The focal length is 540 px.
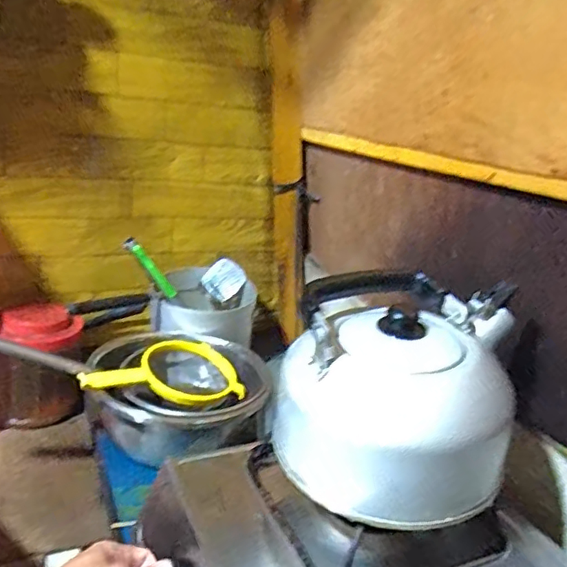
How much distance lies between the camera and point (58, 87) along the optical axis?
2.796 feet

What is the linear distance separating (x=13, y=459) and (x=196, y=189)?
537 mm

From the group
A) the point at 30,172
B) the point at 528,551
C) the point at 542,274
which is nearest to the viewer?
the point at 528,551

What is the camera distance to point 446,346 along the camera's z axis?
0.489 m

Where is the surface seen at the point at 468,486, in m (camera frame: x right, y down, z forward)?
(0.156, 0.172, 0.459)

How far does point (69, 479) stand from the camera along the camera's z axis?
2.526 feet

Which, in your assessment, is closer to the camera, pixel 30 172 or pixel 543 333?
pixel 543 333

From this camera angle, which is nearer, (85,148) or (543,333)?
(543,333)

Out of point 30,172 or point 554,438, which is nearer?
point 554,438

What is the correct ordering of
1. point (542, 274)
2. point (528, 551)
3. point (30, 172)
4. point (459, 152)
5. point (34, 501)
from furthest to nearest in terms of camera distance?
point (30, 172) → point (34, 501) → point (459, 152) → point (542, 274) → point (528, 551)

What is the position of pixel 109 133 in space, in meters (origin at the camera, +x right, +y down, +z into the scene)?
(-0.291, -0.251, 0.908)

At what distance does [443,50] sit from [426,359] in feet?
1.226

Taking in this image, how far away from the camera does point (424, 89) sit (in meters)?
0.662

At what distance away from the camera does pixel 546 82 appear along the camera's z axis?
1.716 ft

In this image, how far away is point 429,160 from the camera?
704 mm

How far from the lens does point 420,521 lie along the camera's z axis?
452 millimetres

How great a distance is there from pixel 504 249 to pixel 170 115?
606 mm

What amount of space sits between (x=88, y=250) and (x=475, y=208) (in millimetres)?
640

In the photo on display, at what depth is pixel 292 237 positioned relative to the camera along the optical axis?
107.4cm

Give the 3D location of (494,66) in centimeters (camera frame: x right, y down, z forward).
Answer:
(22.5, -23.2, 57.9)

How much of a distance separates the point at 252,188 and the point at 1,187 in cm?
42.7

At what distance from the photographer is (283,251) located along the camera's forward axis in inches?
42.90

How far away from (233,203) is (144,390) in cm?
43.7
